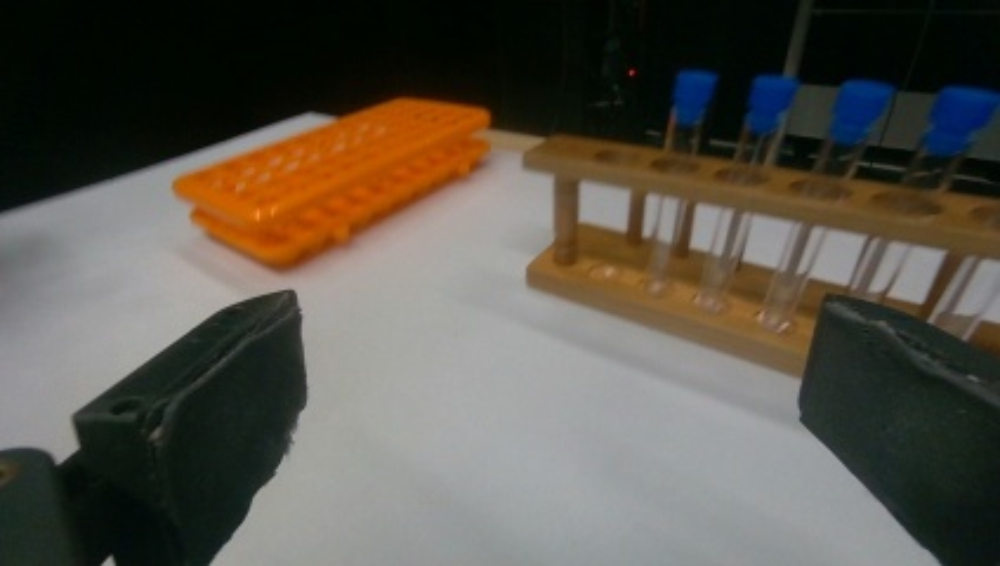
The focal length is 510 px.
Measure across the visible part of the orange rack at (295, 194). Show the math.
Physical span ≈ 22.5 cm
Opposite edges: (207, 231), (473, 134)
Apparent span = √((473 − 207)² + (231 − 134)²) = 283 px
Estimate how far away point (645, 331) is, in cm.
27.4
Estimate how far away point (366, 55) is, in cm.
162.4
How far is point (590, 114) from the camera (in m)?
1.81
